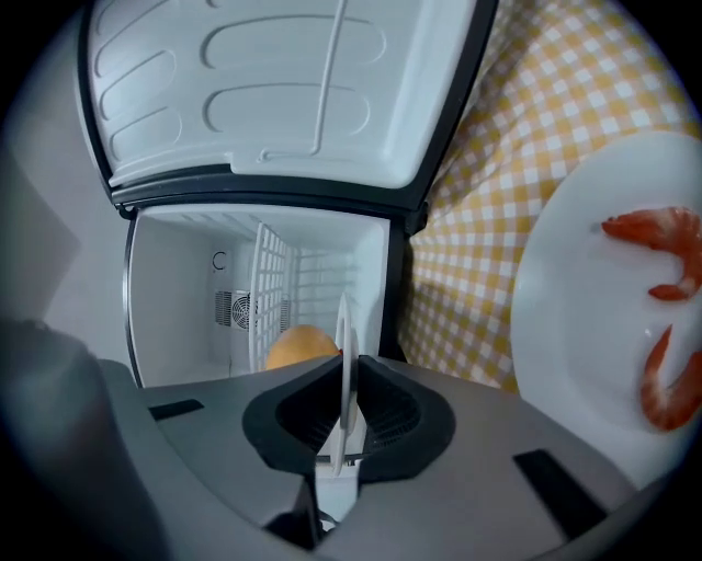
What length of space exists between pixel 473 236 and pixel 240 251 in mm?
453

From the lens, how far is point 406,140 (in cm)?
10.3

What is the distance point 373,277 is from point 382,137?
182 mm

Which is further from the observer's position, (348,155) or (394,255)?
(394,255)

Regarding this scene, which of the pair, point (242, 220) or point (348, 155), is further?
point (242, 220)

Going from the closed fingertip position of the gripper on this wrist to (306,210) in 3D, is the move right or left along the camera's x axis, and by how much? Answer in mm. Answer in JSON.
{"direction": "left", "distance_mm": 50}

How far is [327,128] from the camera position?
0.349 feet

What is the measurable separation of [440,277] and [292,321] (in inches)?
13.74

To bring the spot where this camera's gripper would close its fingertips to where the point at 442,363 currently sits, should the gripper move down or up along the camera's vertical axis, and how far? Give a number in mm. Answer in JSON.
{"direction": "down", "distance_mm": 41}

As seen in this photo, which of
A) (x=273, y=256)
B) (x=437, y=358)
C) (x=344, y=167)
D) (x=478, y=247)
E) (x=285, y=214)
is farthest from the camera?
(x=273, y=256)

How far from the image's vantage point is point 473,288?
13.1 cm

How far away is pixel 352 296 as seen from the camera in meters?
0.37

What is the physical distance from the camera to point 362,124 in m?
0.10

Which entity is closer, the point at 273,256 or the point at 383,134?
the point at 383,134

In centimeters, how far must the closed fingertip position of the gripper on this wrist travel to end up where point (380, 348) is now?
13.6

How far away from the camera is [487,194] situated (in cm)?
11.3

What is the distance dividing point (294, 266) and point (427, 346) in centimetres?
32.9

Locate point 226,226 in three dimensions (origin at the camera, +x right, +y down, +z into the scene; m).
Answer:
(-0.213, -0.086, 0.234)

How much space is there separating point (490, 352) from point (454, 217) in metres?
0.14

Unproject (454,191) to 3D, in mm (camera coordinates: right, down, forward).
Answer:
(112, -94, 154)

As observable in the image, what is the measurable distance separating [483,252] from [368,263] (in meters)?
0.18

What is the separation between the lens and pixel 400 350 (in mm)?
233

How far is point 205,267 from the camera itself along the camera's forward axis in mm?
333

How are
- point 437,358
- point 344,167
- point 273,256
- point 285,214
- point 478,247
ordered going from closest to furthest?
1. point 344,167
2. point 478,247
3. point 437,358
4. point 285,214
5. point 273,256

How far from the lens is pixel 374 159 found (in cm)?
11.4

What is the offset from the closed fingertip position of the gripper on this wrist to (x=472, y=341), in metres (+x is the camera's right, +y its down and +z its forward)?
(0.114, 0.005, 0.018)

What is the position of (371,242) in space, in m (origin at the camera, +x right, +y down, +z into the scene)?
(0.029, -0.055, 0.259)
